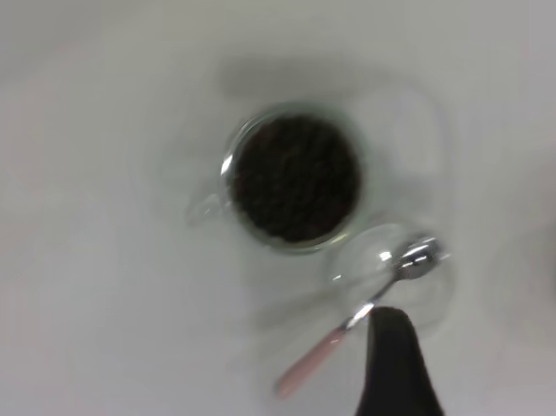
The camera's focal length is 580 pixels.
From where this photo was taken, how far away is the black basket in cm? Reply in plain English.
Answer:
The camera can't see the black basket from here.
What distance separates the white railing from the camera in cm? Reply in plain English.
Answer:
I can't see the white railing here.
Does this frame include the coffee cup? Return a boolean.
Answer:
True
